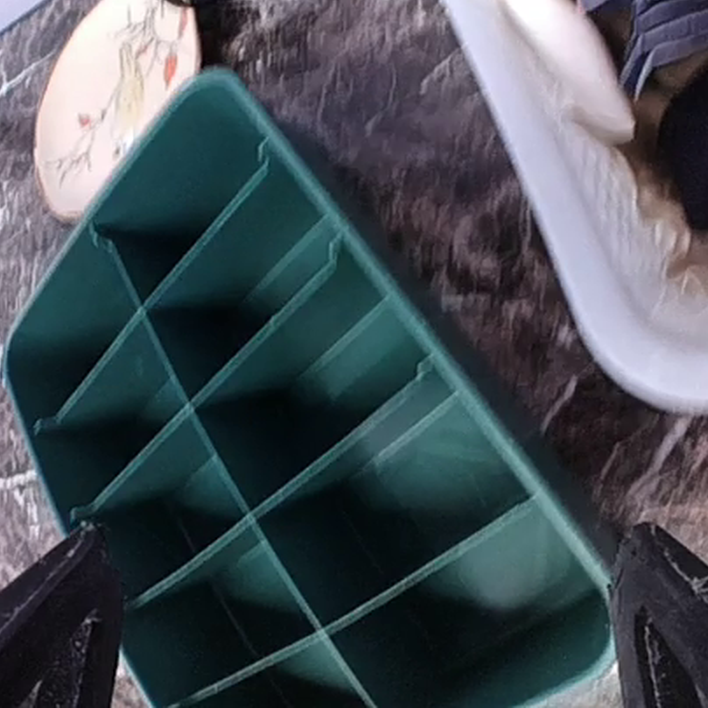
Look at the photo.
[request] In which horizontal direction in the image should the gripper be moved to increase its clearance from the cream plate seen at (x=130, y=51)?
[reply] right
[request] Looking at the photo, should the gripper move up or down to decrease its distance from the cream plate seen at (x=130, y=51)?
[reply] up
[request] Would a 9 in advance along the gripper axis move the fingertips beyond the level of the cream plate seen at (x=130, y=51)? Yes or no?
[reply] no
